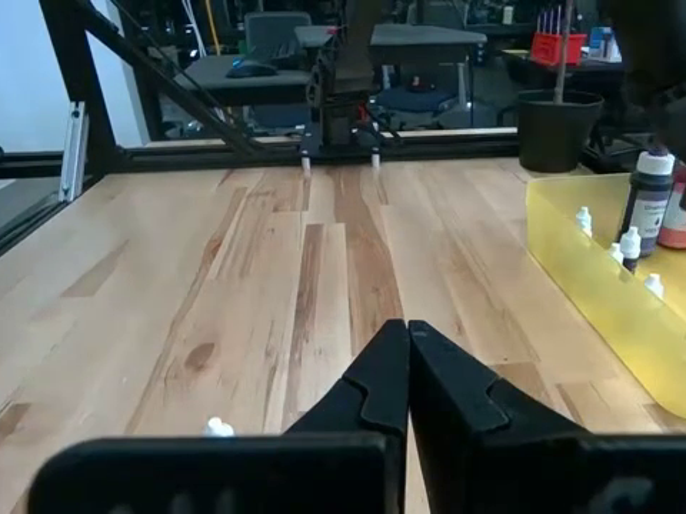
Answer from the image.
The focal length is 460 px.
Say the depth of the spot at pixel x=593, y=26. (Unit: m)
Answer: 2.304 m.
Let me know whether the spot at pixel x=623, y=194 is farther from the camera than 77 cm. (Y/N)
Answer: N.
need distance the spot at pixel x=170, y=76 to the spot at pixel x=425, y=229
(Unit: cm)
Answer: 49.8 cm.
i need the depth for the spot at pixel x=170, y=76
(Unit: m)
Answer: 0.742 m.
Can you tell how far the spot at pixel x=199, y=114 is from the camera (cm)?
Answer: 73.9 cm.
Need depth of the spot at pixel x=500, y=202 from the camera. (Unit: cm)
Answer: 57.3 cm.
